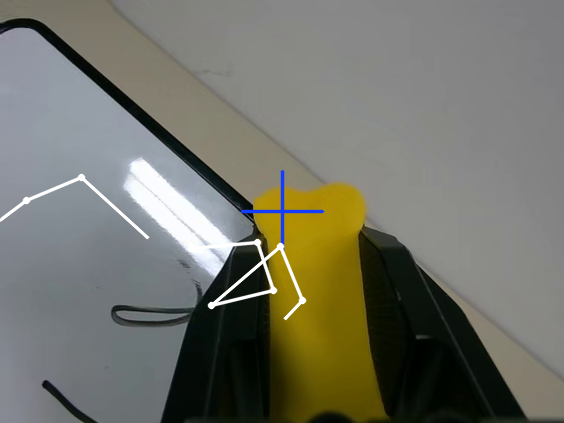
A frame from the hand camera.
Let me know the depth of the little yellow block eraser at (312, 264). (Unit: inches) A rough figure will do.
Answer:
4 in
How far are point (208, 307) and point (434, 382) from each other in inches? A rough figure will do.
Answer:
2 in
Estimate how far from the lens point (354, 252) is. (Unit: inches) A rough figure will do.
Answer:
4 in
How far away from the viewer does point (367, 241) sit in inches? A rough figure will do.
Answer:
3 in
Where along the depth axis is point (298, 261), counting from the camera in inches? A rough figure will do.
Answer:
4 in
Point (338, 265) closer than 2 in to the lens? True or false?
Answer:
False
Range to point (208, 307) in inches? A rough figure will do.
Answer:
3 in
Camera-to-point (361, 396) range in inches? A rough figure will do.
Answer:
3 in
